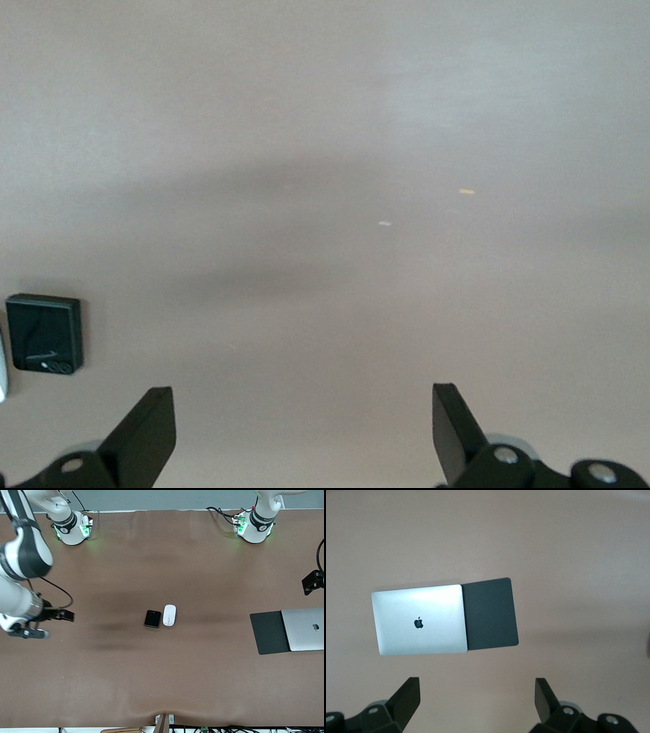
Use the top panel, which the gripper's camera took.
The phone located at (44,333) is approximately 8.1 cm in width.
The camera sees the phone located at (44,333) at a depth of 47.4 cm.
